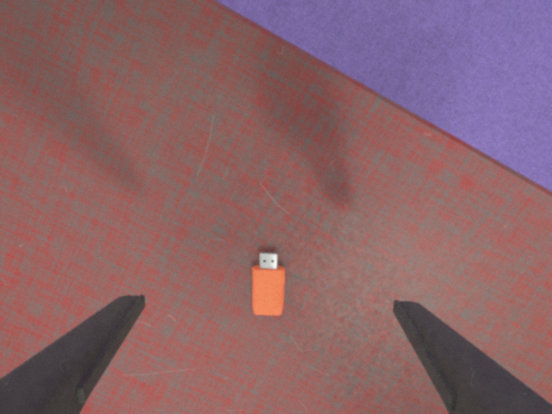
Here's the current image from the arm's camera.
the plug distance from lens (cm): 17.0
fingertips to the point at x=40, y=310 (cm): 12.2
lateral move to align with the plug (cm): left: 0.1
